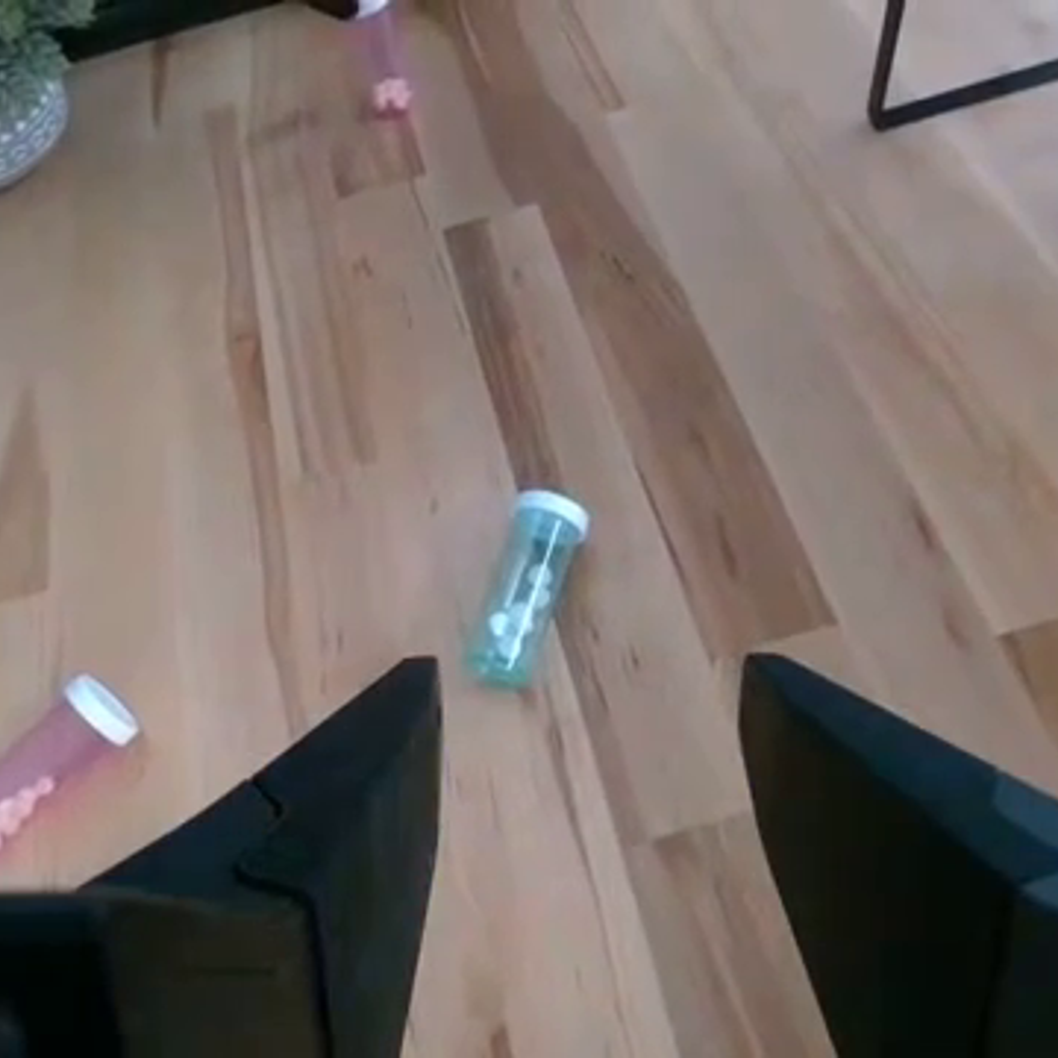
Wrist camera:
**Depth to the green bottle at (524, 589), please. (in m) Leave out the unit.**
0.318

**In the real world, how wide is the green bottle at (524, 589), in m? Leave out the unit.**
0.024

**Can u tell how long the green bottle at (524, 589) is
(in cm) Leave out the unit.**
6.6

